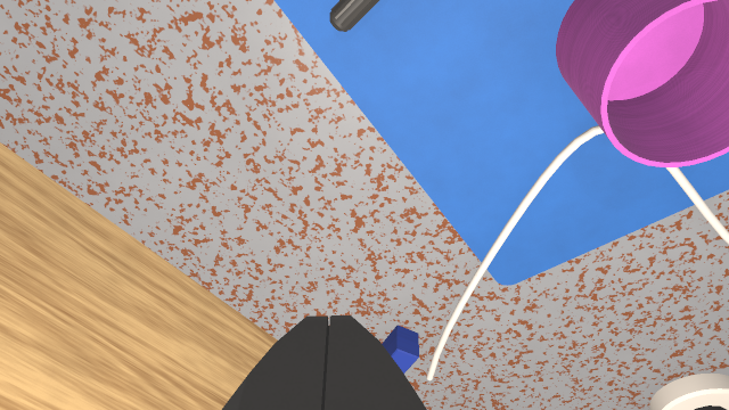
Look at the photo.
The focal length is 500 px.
Exercise: find the lateral displacement from the fingertips to the mug at (655, 78).
A: right 199 millimeters
B: left 199 millimeters
A

How much farther forward along the tool axis is the surface at (680, 91) than the fingertips?
A: 207 millimeters
B: 113 millimeters
A

Please estimate how far the block at (402, 346) lies ahead of the gripper tips along its pointing axis.
A: 64 millimeters
B: 200 millimeters
C: 113 millimeters
B

How far away is the surface at (330, 313) from the hand's fingertips?
A: 217 millimeters
B: 359 millimeters
C: 132 millimeters
D: 80 millimeters
B

how far ahead of the gripper tips is the mug at (655, 78) along its axis
A: 120 millimeters
B: 226 millimeters
B

Could you tell me how far to the left or right the block at (402, 346) is from the fingers?
A: left 45 millimeters
B: right 45 millimeters
B

what's the side-to-side gap from the fingers to the surface at (363, 14)
[mm]
Right 10 millimeters

